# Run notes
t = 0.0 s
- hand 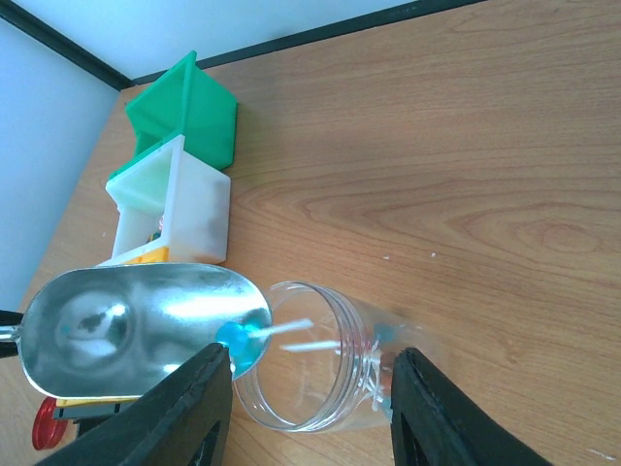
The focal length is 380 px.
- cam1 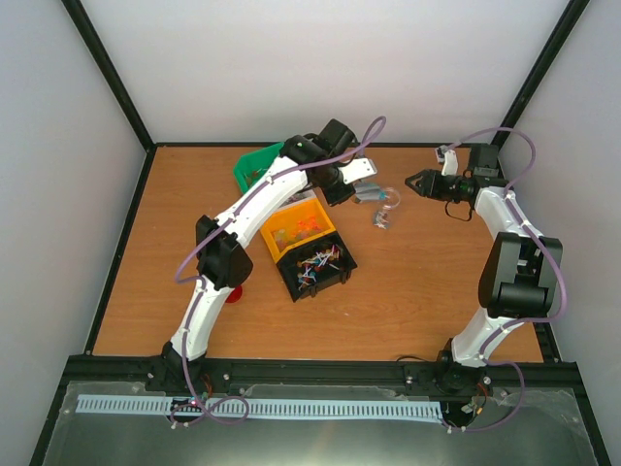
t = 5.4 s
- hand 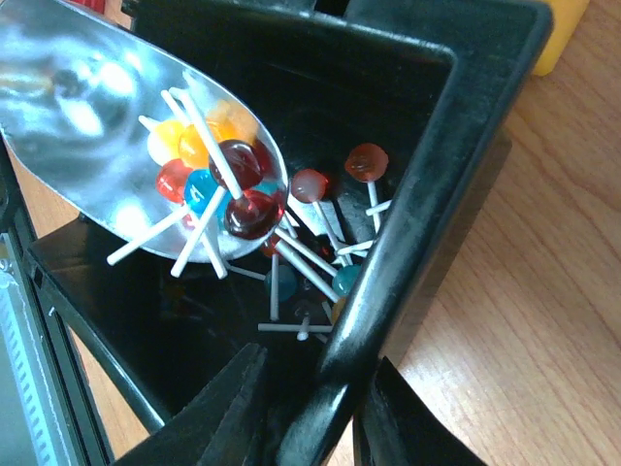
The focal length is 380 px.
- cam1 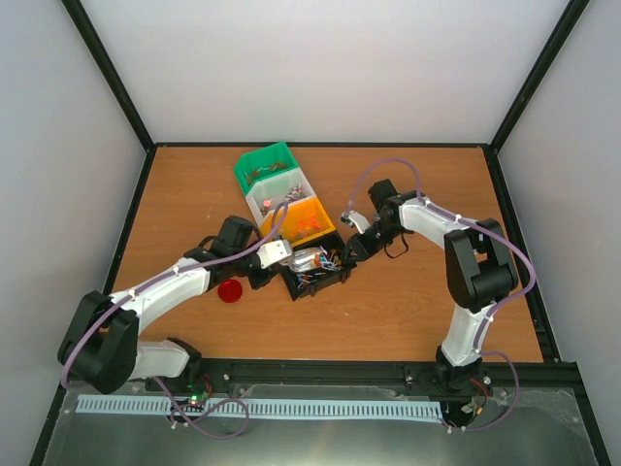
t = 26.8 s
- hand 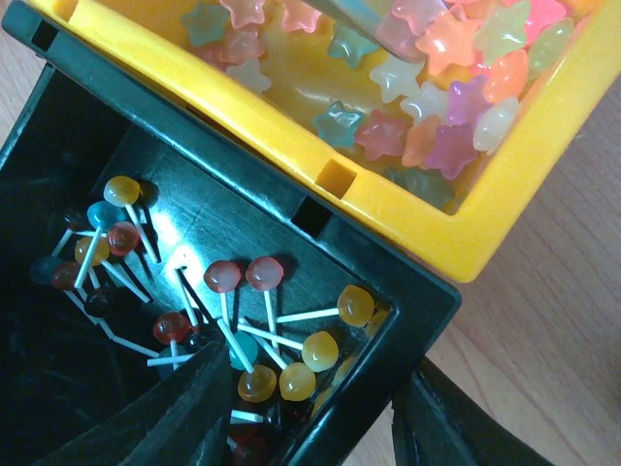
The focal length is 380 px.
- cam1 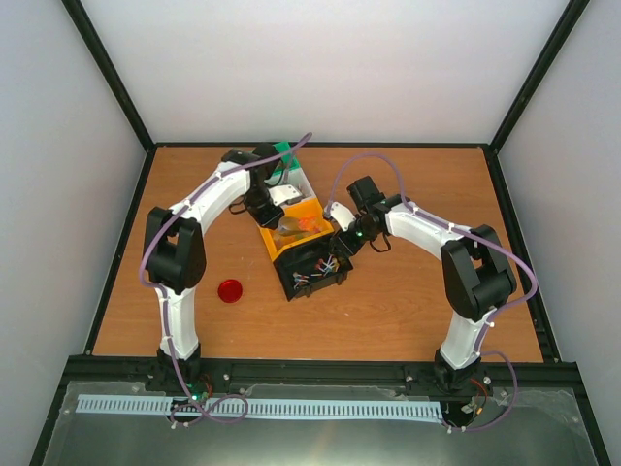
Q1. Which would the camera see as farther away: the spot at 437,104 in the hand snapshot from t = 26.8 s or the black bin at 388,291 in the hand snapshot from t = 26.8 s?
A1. spot at 437,104 in the hand snapshot from t = 26.8 s

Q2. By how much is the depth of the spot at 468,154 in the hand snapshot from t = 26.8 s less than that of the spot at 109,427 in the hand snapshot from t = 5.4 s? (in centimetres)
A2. 12.3

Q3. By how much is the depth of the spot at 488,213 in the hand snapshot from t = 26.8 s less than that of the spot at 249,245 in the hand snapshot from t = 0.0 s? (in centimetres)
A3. 30.4

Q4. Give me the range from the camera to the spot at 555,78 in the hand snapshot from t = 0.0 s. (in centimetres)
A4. 25.2

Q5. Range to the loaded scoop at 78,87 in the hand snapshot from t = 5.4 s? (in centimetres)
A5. 12.1

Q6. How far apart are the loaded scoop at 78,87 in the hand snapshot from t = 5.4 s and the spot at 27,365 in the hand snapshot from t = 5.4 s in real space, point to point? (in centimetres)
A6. 33.2

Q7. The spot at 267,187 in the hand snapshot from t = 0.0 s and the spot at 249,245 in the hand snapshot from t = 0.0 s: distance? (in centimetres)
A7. 6.3

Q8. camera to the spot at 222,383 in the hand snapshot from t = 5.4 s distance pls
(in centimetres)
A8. 6.9

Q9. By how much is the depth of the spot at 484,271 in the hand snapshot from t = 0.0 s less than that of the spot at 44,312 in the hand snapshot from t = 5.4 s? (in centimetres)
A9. 8.4

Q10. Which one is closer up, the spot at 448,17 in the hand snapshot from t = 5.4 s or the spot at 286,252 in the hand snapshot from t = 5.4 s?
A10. spot at 448,17 in the hand snapshot from t = 5.4 s

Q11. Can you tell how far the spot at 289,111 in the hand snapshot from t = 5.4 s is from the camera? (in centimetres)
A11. 15.1

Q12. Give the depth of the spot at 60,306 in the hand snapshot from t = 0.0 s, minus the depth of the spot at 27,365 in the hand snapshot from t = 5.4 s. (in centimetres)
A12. -16.4

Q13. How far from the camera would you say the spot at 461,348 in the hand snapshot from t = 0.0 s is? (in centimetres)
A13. 23.2

